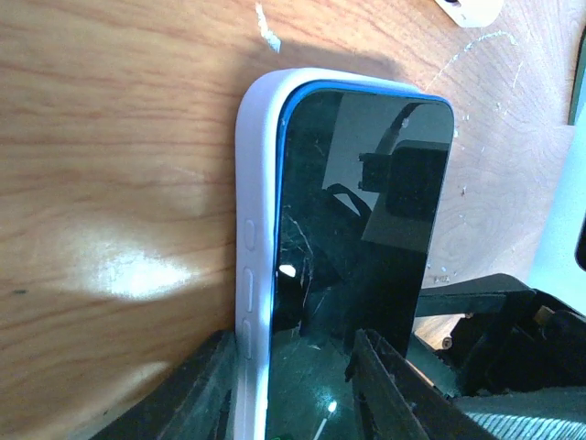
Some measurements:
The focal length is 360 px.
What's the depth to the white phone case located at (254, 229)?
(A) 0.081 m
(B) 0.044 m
A
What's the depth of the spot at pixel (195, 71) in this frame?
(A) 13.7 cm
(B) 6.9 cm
B
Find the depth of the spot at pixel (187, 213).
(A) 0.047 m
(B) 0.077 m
B
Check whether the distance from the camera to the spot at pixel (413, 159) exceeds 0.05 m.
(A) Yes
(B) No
A
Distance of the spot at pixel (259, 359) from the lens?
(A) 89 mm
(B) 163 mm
A
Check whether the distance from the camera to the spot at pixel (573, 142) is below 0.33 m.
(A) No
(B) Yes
A
